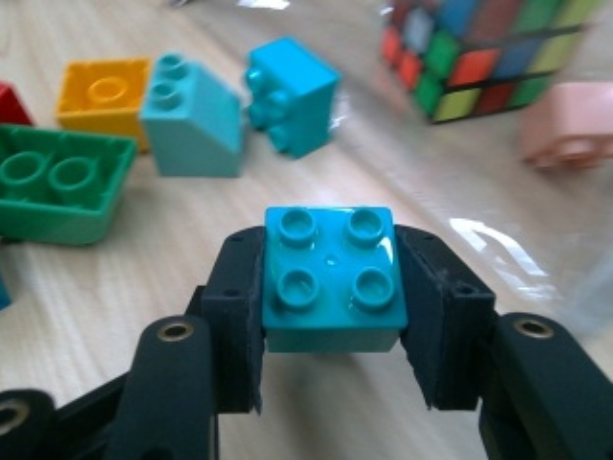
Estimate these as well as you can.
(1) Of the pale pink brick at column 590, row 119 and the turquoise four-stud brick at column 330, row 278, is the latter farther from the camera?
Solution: nope
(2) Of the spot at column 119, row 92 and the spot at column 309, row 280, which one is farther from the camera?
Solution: the spot at column 119, row 92
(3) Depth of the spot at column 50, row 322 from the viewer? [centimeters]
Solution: around 12.2 centimeters
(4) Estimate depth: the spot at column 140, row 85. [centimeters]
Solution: around 15.7 centimeters
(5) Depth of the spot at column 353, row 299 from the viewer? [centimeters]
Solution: around 8.3 centimeters
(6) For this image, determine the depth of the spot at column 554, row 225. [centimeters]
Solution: around 15.7 centimeters
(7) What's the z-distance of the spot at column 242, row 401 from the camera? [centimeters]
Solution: around 7.2 centimeters
